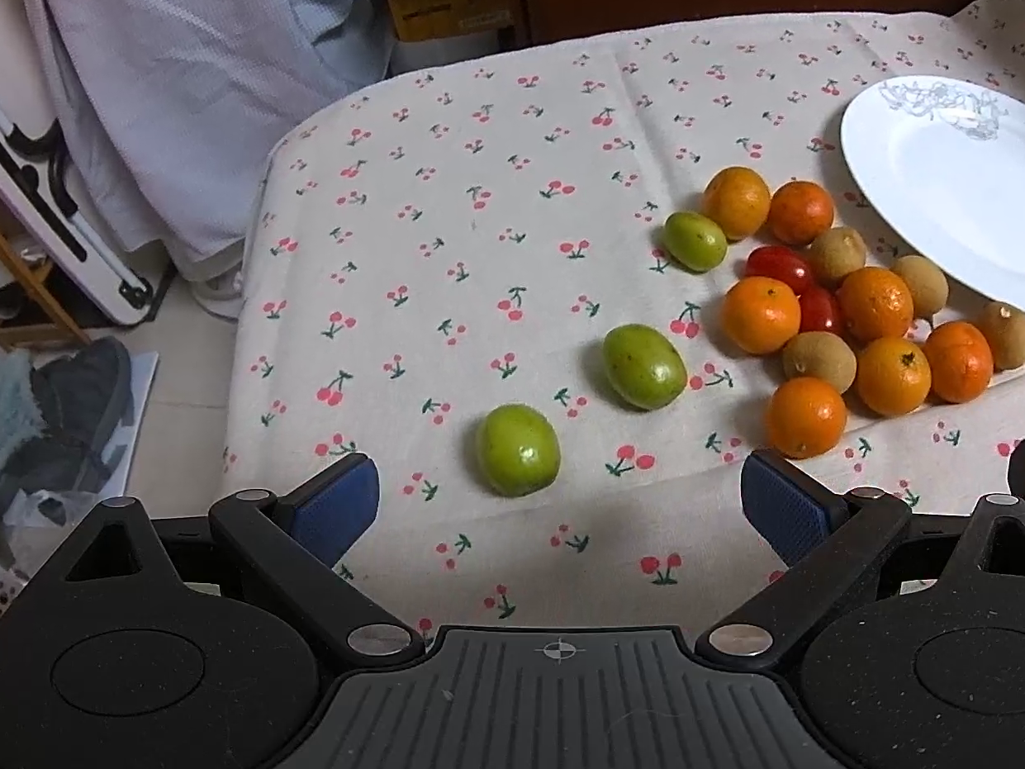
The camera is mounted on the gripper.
With respect to the picture, does the white plate seen at (989, 189) head down or up to reach the green fruit seen at (644, 368)?
Answer:
Down.
Which horizontal direction in the frame leads the white plate seen at (989, 189) to the green fruit seen at (644, 368)?
Answer:
Left.
Is the green fruit seen at (644, 368) narrow enough for a 4 centimeters grip?
Answer:
Yes.
